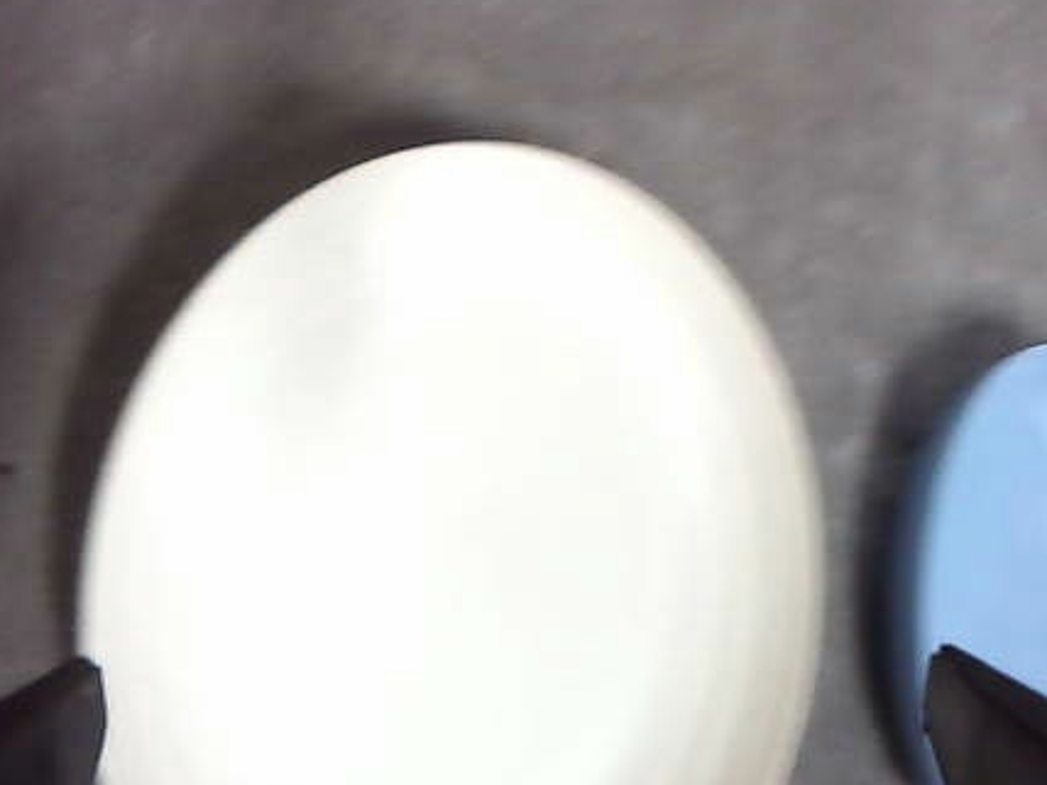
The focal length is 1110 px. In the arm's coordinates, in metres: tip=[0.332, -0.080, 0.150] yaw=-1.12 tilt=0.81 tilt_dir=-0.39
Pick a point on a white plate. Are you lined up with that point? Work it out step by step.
White plate: pixel (448, 573)
Spot straight below the gripper: (156, 642)
Gap right in the picture ≈ 0.073 m
Gap up in the picture ≈ 0.013 m
Picture right, in the arm's axes = (cos(yaw), sin(yaw)) = (cos(-1.12), sin(-1.12)) = (0.436, -0.900)
Picture up, in the arm's axes = (-sin(yaw), cos(yaw)) = (0.900, 0.436)
Move = gap right × picture right + gap up × picture up = 0.073 × (0.436, -0.900) + 0.013 × (0.900, 0.436) = (0.044, -0.060) m
Target = tip + move = (0.332, -0.080) + (0.044, -0.060) = (0.376, -0.140) m
Length of the move = √(0.044² + (-0.060)²) = 0.074 m
Lined up (within 0.02 m)? 0.074 ≥ 0.02, so no
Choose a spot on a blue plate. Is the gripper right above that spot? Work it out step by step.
Blue plate: pixel (1043, 561)
Spot straight below the gripper: (156, 642)
Gap right in the picture ≈ 0.351 m
Gap up in the picture ≈ 0.018 m
Picture right, in the arm's axes = (cos(yaw), sin(yaw)) = (cos(-1.12), sin(-1.12)) = (0.436, -0.900)
Picture up, in the arm's axes = (-sin(yaw), cos(yaw)) = (0.900, 0.436)
Move = gap right × picture right + gap up × picture up = 0.351 × (0.436, -0.900) + 0.018 × (0.900, 0.436) = (0.169, -0.308) m
Target = tip + move = (0.332, -0.080) + (0.169, -0.308) = (0.501, -0.388) m
Length of the move = √(0.169² + (-0.308)²) = 0.351 m
Lined up (within 0.02 m)? 0.351 ≥ 0.02, so no
